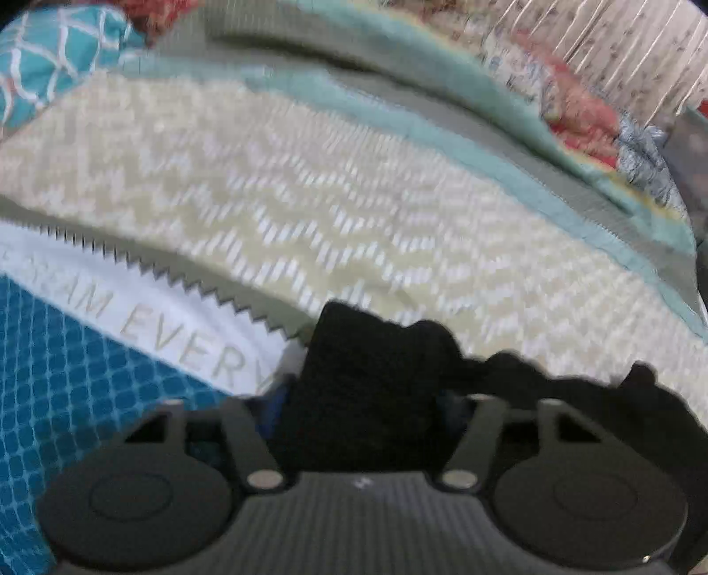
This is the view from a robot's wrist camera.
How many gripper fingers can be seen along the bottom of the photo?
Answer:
There are two gripper fingers, one on the left and one on the right.
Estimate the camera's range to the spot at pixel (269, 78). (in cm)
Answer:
around 31.5 centimetres
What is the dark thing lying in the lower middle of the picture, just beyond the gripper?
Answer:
It is a crumpled piece of black fabric, possibly a garment.
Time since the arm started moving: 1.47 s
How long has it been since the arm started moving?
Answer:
1.47 seconds
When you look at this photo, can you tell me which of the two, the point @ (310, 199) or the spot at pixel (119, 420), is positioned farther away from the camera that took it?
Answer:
the point @ (310, 199)
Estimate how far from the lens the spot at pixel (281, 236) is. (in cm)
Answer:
around 17.9 centimetres
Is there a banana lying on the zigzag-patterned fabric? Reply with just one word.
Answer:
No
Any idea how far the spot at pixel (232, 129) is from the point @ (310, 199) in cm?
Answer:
around 11.2 centimetres
